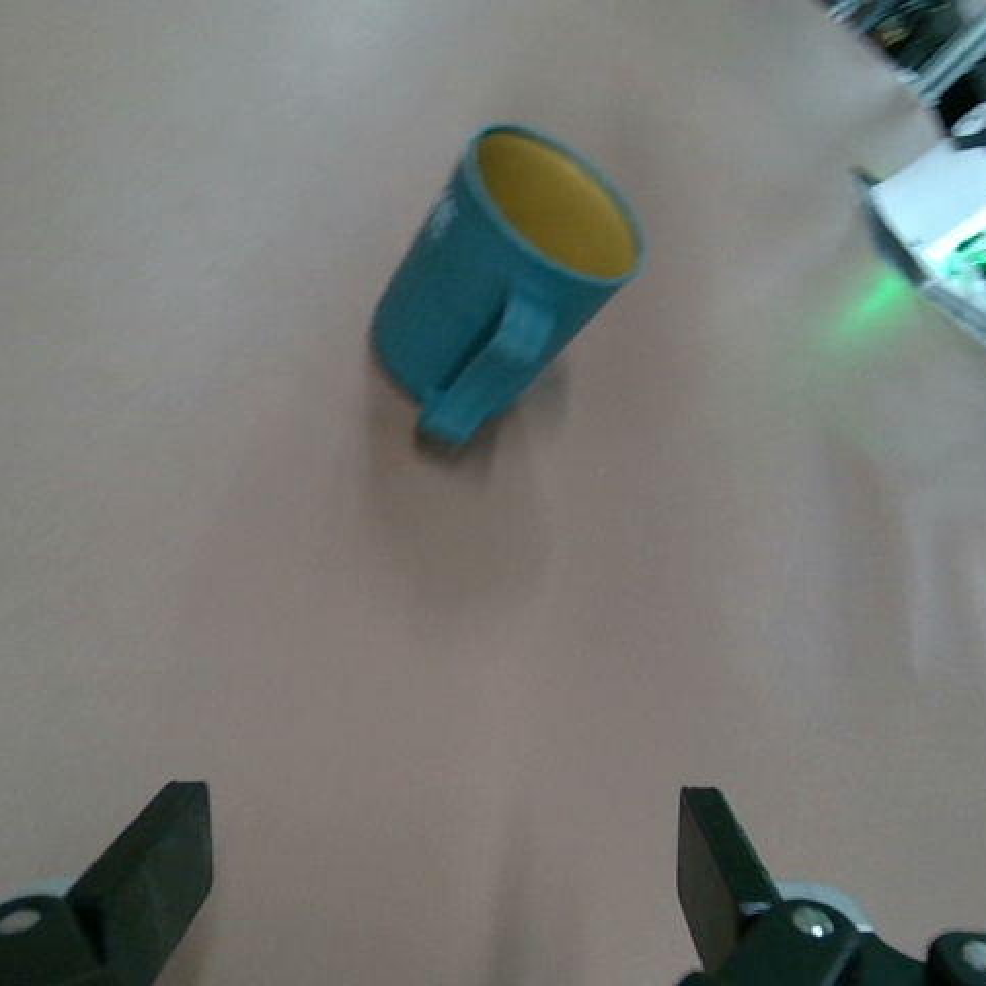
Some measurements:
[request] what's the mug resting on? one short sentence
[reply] The mug is on a smooth beige-brown surface.
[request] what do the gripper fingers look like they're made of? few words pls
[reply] black plastic or metal, with metal screws
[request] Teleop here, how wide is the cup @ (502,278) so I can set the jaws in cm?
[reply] roughly 7.1 cm
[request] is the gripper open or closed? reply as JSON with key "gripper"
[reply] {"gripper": "open"}
